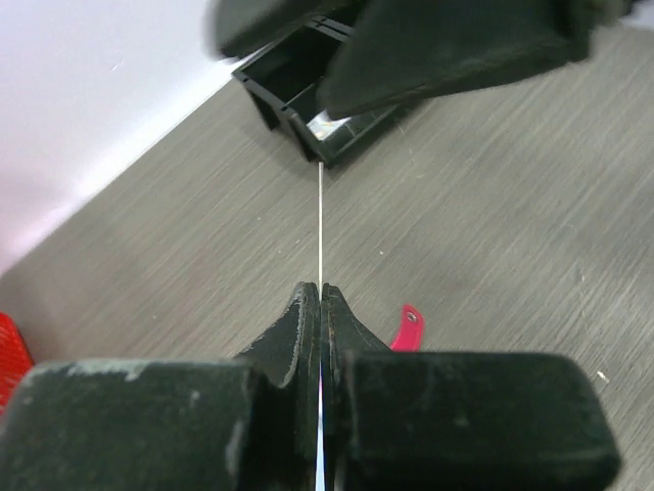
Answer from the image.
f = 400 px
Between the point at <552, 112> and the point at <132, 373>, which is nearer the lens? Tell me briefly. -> That's the point at <132, 373>.
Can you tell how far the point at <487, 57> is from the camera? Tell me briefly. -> The camera is 11.6 centimeters from the point at <487, 57>.
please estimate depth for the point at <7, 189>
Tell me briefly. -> 53.6 centimeters.
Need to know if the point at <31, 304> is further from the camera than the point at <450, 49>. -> Yes.
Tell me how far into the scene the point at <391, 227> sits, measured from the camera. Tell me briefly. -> 38.9 centimeters, roughly.
